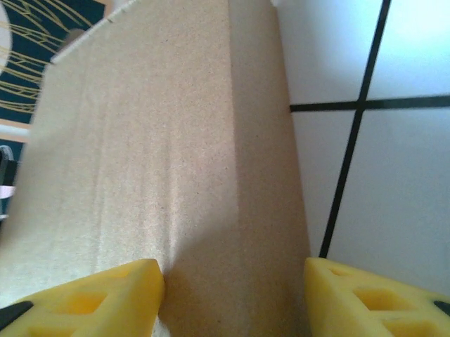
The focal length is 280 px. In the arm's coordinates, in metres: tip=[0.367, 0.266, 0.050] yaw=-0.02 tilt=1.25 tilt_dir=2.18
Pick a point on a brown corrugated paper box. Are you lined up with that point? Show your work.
Brown corrugated paper box: at (159, 157)
Spot straight below the gripper: (230, 273)
Error right in the picture ≈ -0.023 m
Error up in the picture ≈ 0.049 m
Picture right, in the arm's axes = (cos(yaw), sin(yaw)) = (cos(-0.02), sin(-0.02)) = (1.000, -0.020)
Picture up, in the arm's axes = (-sin(yaw), cos(yaw)) = (0.020, 1.000)
Move = error right × picture right + error up × picture up = -0.023 × (1.000, -0.020) + 0.049 × (0.020, 1.000) = (-0.022, 0.049) m
Target = tip + move = (0.367, 0.266) + (-0.022, 0.049) = (0.345, 0.315) m
Distance to move = √((-0.022)² + 0.049²) = 0.054 m
Lined up (within 0.02 m)? 0.054 ≥ 0.02, so no
